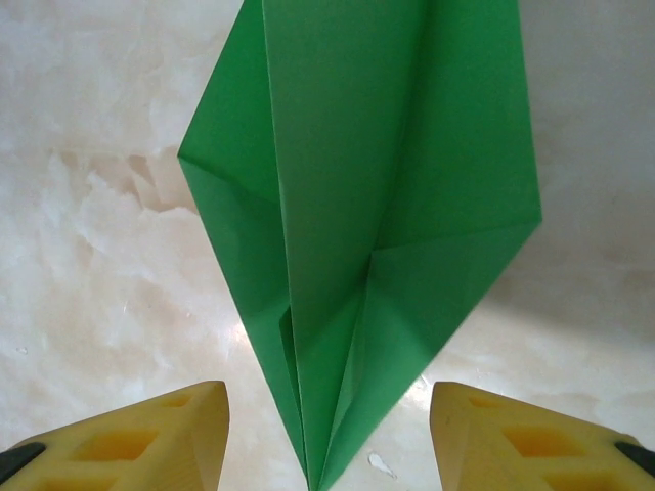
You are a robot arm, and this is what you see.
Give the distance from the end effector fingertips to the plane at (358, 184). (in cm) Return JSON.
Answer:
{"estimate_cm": 5.2}
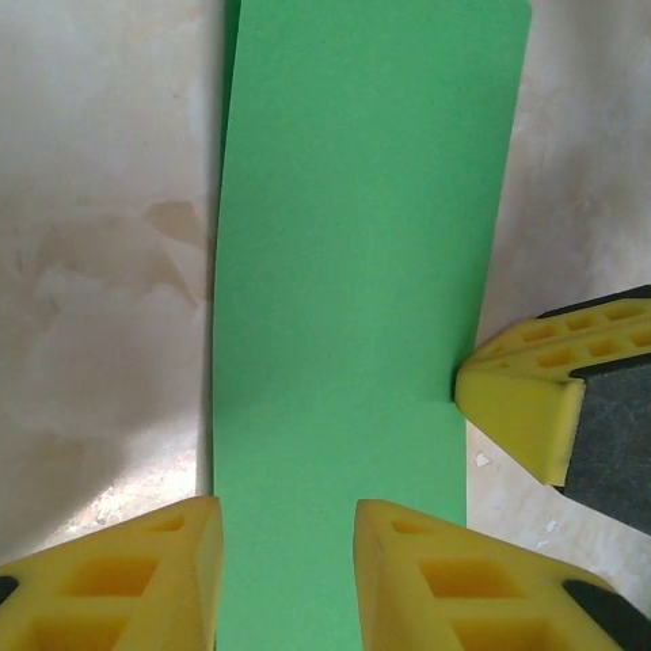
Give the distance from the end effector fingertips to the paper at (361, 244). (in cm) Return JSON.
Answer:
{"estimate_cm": 7.1}
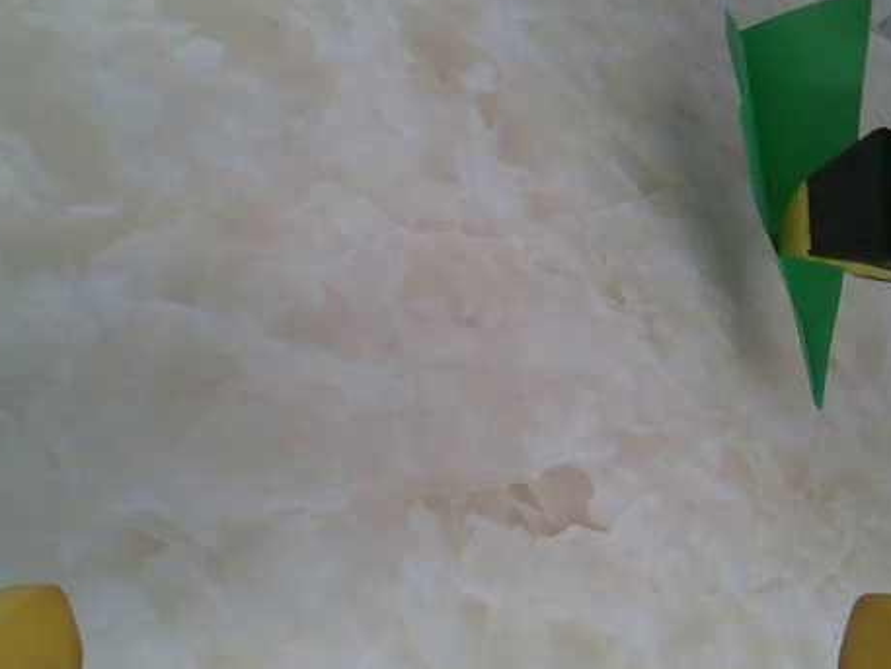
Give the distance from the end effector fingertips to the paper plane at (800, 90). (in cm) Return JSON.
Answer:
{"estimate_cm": 35.6}
